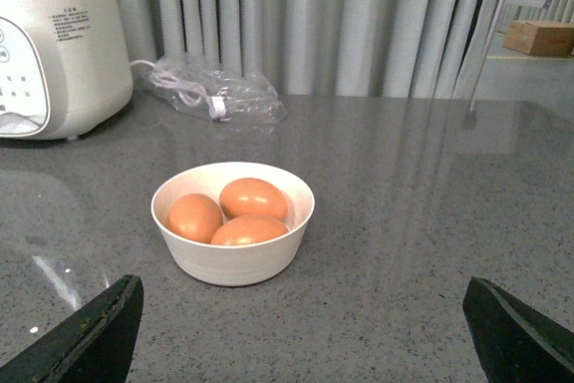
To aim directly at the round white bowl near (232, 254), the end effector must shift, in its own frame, down.
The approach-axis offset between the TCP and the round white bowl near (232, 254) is 12 cm.
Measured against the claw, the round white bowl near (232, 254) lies left.
